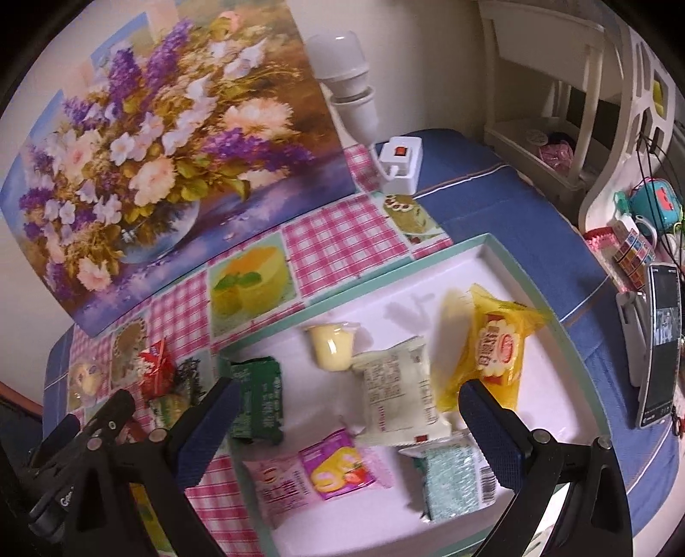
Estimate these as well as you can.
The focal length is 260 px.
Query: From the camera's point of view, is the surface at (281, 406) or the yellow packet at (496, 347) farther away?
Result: The surface at (281, 406).
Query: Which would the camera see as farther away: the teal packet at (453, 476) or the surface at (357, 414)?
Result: The surface at (357, 414).
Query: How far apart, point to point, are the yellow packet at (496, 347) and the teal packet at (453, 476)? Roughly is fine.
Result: 4 inches.
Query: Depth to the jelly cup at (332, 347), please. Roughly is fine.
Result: 8 inches.
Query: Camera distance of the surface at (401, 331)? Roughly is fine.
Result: 9 inches.
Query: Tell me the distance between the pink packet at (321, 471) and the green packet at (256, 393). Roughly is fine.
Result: 3 inches.
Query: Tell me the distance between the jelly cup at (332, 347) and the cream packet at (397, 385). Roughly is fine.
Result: 2 inches.
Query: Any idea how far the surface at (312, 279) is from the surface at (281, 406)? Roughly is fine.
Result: 5 inches.
